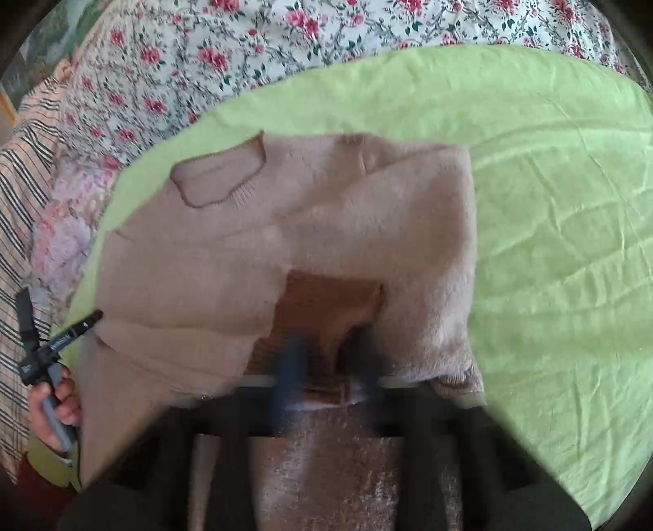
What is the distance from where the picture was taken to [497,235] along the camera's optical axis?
13.4cm

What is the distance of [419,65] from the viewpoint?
8.29 inches

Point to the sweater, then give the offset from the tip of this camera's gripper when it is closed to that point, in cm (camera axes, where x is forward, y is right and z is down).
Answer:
(330, 310), offset (0.8, 0.3, -1.3)

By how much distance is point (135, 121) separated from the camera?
1.087 feet

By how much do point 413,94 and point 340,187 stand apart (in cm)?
15.0

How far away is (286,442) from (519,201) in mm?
221

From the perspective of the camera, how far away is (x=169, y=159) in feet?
1.129

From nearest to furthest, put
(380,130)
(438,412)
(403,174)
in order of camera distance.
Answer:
(438,412) → (403,174) → (380,130)

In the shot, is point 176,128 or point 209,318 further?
point 176,128

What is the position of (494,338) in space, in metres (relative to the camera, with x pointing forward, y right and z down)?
(0.107, 0.092, 0.038)

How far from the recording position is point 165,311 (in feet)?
0.665

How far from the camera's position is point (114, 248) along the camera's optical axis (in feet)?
0.902

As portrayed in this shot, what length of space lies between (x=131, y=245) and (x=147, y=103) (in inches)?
11.01

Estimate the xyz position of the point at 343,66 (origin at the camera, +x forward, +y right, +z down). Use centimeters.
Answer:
(24.7, 2.6, -26.1)

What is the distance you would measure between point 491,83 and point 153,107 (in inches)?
20.55

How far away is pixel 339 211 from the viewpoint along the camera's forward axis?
0.188 meters

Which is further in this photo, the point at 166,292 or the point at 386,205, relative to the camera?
the point at 166,292

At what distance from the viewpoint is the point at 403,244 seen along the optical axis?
0.149m
